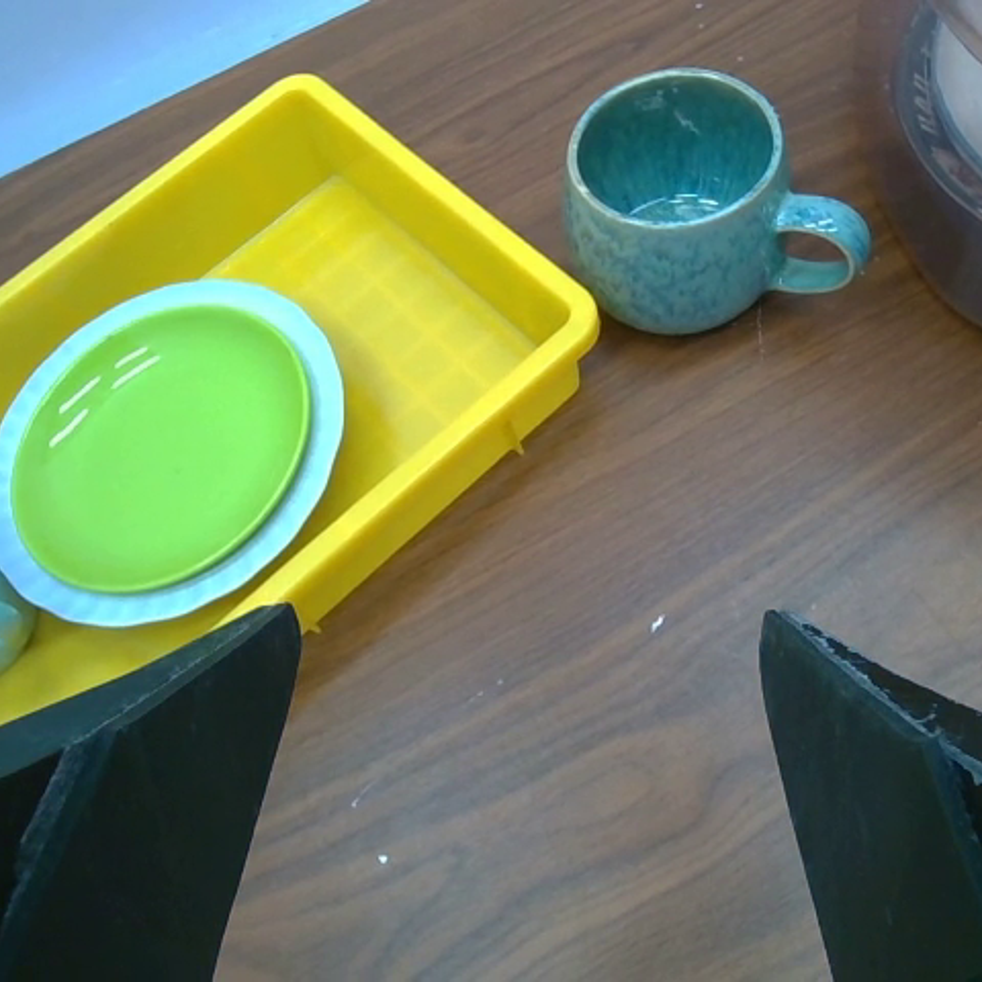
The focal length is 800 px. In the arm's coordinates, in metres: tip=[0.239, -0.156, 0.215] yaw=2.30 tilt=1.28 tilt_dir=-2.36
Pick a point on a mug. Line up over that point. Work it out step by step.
Mug: pixel (653, 246)
Going straight down, the gripper lands at: (624, 757)
Error right in the picture ≈ 0.025 m
Error up in the picture ≈ 0.193 m
Picture right, in the arm's axes = (cos(yaw), sin(yaw)) = (cos(2.30), sin(2.30)) = (-0.666, 0.746)
Picture up, in the arm's axes = (-sin(yaw), cos(yaw)) = (-0.746, -0.666)
Move = error right · picture right + error up · picture up = 0.025 · (-0.666, 0.746) + 0.193 · (-0.746, -0.666) = (-0.161, -0.110) m
New position = tip + move = (0.239, -0.156) + (-0.161, -0.110) = (0.078, -0.266) m
Length of the move = √((-0.161)² + (-0.110)²) = 0.195 m
Lined up before moving (within 0.02 m)? 0.195 ≥ 0.02, so no
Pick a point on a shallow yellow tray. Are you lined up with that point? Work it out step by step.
Shallow yellow tray: pixel (459, 332)
Going straight down, the gripper lands at: (624, 757)
Error right in the picture ≈ -0.080 m
Error up in the picture ≈ 0.214 m
Picture right, in the arm's axes = (cos(yaw), sin(yaw)) = (cos(2.30), sin(2.30)) = (-0.666, 0.746)
Picture up, in the arm's axes = (-sin(yaw), cos(yaw)) = (-0.746, -0.666)
Move = error right · picture right + error up · picture up = -0.080 · (-0.666, 0.746) + 0.214 · (-0.746, -0.666) = (-0.106, -0.202) m
New position = tip + move = (0.239, -0.156) + (-0.106, -0.202) = (0.133, -0.358) m
Length of the move = √((-0.106)² + (-0.202)²) = 0.228 m
Lined up (within 0.02 m)? 0.228 ≥ 0.02, so no
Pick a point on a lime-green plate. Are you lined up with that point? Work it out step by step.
Lime-green plate: pixel (162, 444)
Going straight down, the gripper lands at: (624, 757)
Error right in the picture ≈ -0.213 m
Error up in the picture ≈ 0.141 m
Picture right, in the arm's axes = (cos(yaw), sin(yaw)) = (cos(2.30), sin(2.30)) = (-0.666, 0.746)
Picture up, in the arm's axes = (-sin(yaw), cos(yaw)) = (-0.746, -0.666)
Move = error right · picture right + error up · picture up = -0.213 · (-0.666, 0.746) + 0.141 · (-0.746, -0.666) = (0.037, -0.253) m
New position = tip + move = (0.239, -0.156) + (0.037, -0.253) = (0.276, -0.409) m
Length of the move = √(0.037² + (-0.253)²) = 0.256 m
Lined up (within 0.02 m)? 0.256 ≥ 0.02, so no
